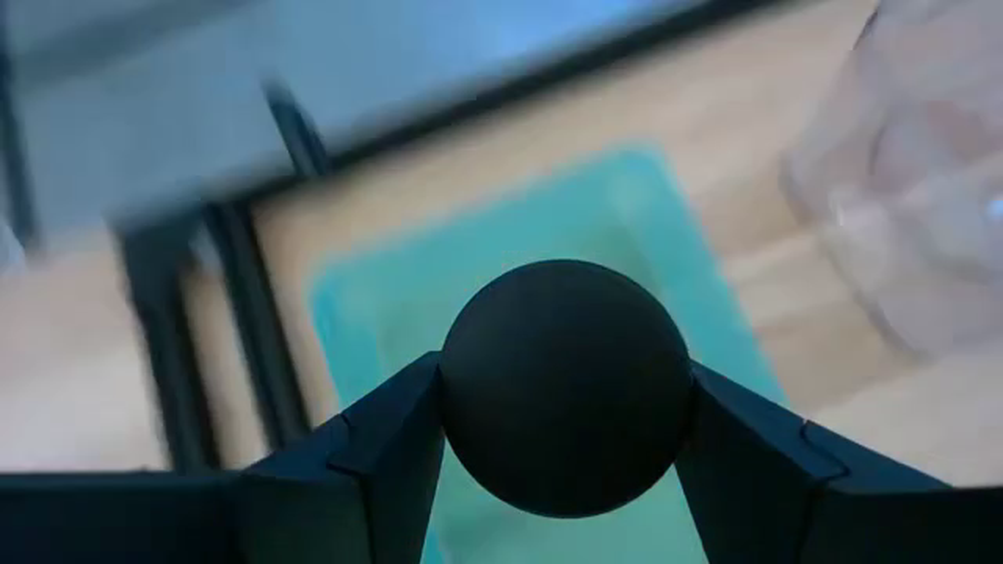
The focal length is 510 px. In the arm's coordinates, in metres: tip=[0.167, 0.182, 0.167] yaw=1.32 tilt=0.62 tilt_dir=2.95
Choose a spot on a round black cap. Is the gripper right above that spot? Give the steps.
Round black cap: pixel (566, 409)
Spot straight below the gripper: (553, 375)
Gap right in the image ≈ 0.001 m
Gap up in the image ≈ -0.008 m
Image right, in the arm's axes = (cos(yaw), sin(yaw)) = (cos(1.32), sin(1.32)) = (0.248, 0.969)
Image up, in the arm's axes = (-sin(yaw), cos(yaw)) = (-0.969, 0.248)
Move = gap right × image right + gap up × image up = 0.001 × (0.248, 0.969) + (-0.008) × (-0.969, 0.248) = (0.008, -0.001) m
Target = tip + move = (0.167, 0.182) + (0.008, -0.001) = (0.175, 0.181) m
Length of the move = √(0.008² + (-0.001)²) = 0.008 m
Lined up (within 0.02 m)? 0.008 < 0.02, so yes
